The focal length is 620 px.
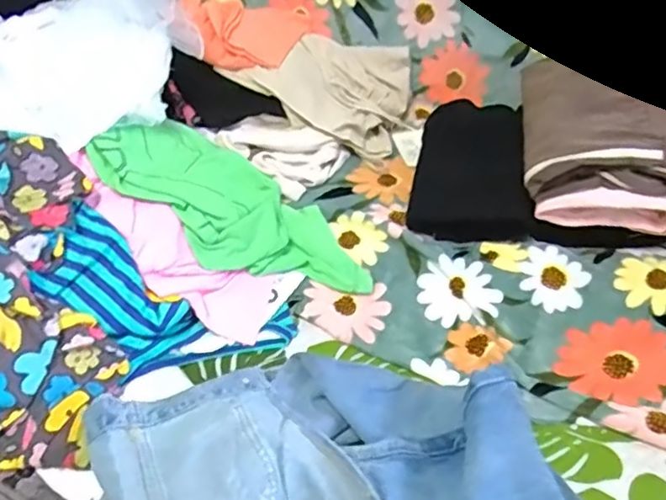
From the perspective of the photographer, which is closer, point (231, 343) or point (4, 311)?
point (4, 311)

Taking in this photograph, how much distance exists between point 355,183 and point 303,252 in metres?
0.165

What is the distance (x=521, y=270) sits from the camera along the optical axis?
31.68 inches

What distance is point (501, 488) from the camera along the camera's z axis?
1.791 feet

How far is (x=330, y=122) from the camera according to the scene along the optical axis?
96.4cm

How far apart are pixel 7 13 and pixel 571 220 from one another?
80.4 cm

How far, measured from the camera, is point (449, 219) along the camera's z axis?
86.1 centimetres

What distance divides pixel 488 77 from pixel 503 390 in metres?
0.597

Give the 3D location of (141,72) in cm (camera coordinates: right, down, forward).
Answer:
(-27.2, -25.2, 88.2)

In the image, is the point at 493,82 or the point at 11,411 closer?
the point at 11,411

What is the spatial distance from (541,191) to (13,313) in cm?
61.2

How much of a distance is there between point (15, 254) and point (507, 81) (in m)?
0.758

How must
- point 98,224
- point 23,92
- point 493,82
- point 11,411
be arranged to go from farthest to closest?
point 493,82
point 23,92
point 98,224
point 11,411

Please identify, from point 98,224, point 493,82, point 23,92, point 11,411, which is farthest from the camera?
point 493,82

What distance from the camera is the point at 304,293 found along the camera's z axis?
2.634 ft

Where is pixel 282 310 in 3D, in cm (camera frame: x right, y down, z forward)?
(-6.4, 7.6, 78.5)

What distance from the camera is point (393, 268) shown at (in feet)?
2.729

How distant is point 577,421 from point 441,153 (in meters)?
0.417

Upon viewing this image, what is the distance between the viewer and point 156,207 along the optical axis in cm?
76.8

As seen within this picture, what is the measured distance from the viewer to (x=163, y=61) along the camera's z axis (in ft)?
2.933

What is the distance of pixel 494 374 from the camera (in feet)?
2.026

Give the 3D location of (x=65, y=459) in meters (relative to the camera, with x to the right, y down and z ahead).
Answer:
(-0.260, 0.203, 0.600)

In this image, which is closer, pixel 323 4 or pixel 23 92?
pixel 23 92
